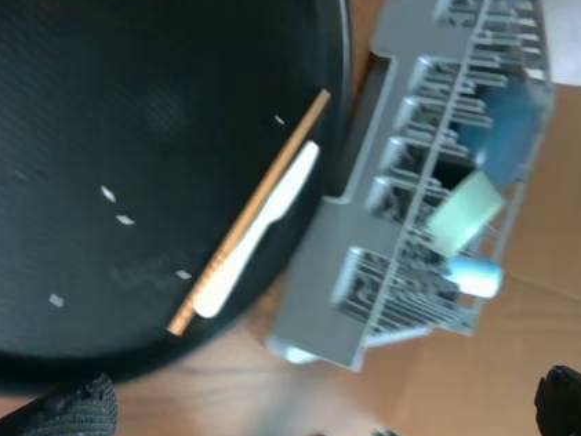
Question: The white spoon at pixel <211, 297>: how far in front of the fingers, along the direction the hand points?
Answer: around 22.7 cm

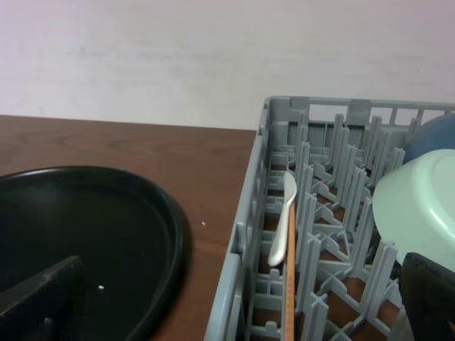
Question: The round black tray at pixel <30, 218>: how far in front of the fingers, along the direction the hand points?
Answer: around 24.3 cm

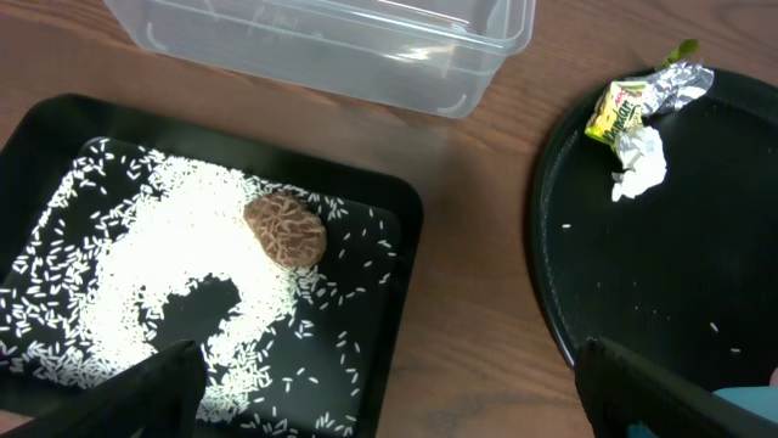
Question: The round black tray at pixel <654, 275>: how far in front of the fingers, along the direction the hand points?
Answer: around 18.8 cm

